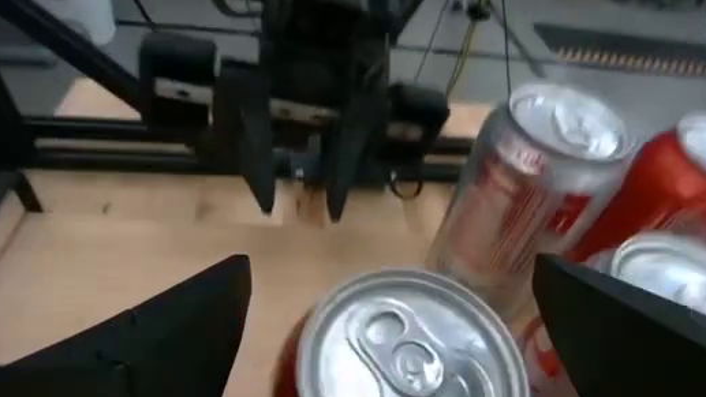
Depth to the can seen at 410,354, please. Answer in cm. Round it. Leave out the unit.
13
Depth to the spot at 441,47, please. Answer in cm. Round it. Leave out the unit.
263
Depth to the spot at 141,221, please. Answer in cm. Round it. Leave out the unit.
27
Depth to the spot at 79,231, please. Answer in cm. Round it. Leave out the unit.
26
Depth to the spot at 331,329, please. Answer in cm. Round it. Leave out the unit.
14
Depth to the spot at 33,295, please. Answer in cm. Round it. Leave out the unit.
23
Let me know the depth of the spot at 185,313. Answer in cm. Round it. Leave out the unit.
7
